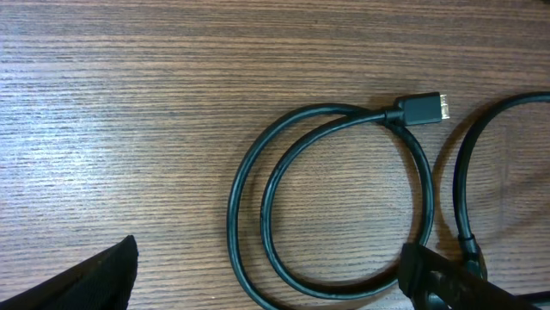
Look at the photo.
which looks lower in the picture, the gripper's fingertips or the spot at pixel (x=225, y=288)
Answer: The spot at pixel (x=225, y=288)
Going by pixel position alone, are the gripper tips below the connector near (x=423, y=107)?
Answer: Yes
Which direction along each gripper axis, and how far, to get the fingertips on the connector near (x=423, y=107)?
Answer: Right by 7.5 cm, up by 3.5 cm, forward by 6.5 cm
